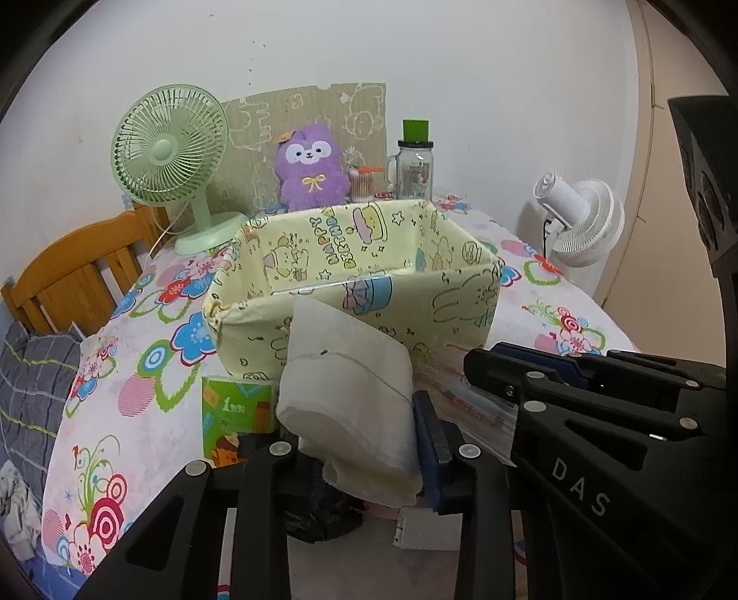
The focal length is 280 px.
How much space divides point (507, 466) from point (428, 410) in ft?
0.127

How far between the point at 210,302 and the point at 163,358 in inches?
6.84

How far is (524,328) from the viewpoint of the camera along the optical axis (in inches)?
10.55

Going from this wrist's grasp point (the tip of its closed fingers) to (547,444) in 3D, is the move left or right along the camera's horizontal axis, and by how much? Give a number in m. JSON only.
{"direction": "right", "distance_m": 0.043}

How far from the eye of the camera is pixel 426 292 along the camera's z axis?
0.167m

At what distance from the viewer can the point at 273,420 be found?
0.503 ft

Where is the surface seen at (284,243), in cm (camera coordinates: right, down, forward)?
(-9.0, -8.1, 27.4)

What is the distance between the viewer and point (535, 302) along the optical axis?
11.83 inches

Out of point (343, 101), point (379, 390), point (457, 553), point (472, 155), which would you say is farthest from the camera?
point (472, 155)

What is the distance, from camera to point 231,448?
147 mm

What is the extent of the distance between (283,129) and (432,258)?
0.506 m

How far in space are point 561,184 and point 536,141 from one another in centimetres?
20.0

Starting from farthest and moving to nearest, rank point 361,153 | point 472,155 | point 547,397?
point 472,155, point 361,153, point 547,397

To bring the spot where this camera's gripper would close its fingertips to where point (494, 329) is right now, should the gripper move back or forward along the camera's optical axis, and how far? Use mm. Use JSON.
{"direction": "forward", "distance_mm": 139}

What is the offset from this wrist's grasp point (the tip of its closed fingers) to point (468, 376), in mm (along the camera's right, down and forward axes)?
(48, -8, 2)

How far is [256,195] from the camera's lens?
585 millimetres

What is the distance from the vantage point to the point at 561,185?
55.3 cm

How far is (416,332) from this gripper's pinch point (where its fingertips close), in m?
0.072

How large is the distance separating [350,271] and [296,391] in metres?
0.245

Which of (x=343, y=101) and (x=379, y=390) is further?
(x=343, y=101)

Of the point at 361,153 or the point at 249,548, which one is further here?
the point at 361,153

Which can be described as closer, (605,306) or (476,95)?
(476,95)

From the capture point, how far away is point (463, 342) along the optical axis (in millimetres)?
210

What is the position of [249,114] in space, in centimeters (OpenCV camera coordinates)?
(-26.8, -45.7, 45.7)

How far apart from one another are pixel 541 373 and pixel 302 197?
51.1cm

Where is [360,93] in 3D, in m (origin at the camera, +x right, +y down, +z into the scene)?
(-0.027, -0.515, 0.486)

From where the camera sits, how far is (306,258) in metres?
0.289
